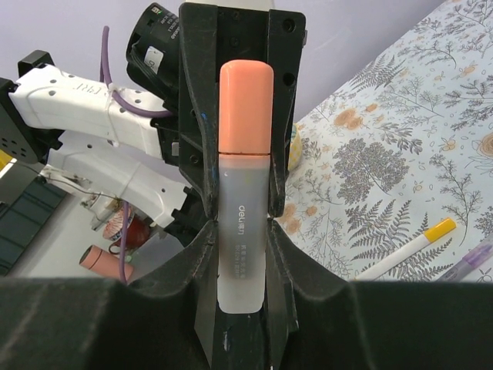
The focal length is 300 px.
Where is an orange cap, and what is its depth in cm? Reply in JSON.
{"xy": [245, 80], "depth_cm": 12.7}
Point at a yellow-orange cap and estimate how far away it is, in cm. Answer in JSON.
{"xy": [445, 227], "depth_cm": 30.8}
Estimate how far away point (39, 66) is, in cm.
35.8
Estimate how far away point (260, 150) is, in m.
0.133
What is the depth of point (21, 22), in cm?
57.5
